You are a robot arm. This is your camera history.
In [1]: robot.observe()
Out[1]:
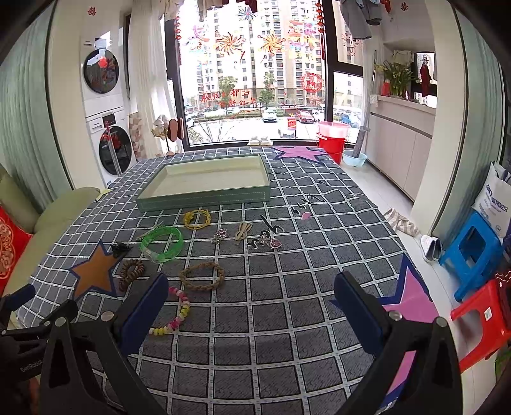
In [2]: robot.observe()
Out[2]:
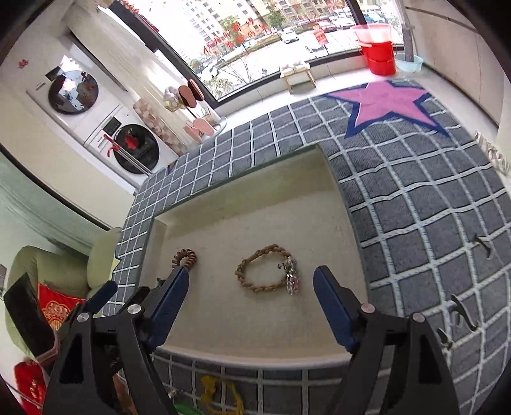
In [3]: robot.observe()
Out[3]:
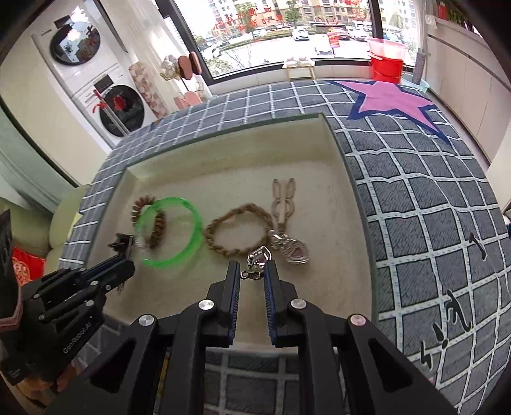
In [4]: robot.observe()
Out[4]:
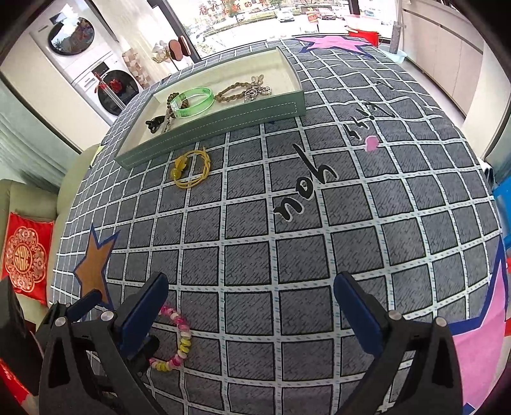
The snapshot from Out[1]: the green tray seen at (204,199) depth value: 0.38 metres
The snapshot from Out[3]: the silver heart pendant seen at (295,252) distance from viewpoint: 0.14 metres
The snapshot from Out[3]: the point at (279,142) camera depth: 0.20 metres
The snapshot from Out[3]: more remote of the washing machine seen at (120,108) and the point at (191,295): The washing machine seen at (120,108)
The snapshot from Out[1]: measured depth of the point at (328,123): 1.86 metres
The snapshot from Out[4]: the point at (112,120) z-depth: 1.18 metres
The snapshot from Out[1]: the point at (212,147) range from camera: 2.25 metres
